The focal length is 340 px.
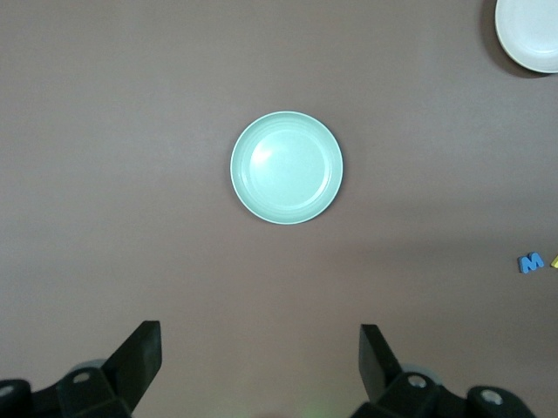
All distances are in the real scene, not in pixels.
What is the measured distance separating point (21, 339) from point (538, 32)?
44.81 inches

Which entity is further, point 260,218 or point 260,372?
point 260,372

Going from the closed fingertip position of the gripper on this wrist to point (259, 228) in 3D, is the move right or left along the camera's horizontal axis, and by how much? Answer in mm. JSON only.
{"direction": "left", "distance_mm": 32}

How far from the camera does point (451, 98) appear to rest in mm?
597

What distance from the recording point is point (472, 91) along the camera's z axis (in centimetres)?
59.4

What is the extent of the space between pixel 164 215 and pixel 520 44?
699 mm

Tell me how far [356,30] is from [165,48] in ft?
1.121

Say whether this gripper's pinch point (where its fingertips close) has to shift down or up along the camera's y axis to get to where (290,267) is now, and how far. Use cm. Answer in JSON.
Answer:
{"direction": "down", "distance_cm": 4.4}

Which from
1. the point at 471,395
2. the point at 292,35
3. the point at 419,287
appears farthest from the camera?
the point at 419,287

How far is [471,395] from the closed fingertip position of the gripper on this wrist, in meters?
0.094

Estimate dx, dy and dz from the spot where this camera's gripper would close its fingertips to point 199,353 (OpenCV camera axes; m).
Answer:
(-0.158, 0.225, 0.523)

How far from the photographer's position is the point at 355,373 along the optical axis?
2.227 ft

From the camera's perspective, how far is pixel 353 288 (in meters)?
0.654

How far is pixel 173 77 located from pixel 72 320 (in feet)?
1.727

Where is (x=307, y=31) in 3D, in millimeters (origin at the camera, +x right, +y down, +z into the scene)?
(45, -319, 592)

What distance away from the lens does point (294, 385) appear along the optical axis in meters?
0.688

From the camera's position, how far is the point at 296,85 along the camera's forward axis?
0.605 m

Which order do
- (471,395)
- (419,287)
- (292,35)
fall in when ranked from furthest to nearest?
(419,287) → (292,35) → (471,395)

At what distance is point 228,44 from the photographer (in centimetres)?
60.0

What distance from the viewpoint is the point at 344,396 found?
687mm

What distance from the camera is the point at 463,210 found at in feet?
2.046

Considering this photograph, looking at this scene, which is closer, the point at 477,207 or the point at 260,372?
the point at 477,207

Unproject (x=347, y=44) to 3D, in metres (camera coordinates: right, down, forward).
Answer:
(0.116, -0.296, 0.592)

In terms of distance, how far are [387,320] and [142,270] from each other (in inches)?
19.40

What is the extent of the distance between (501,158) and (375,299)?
347 mm

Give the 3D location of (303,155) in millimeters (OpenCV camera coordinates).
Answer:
(40, -104, 617)
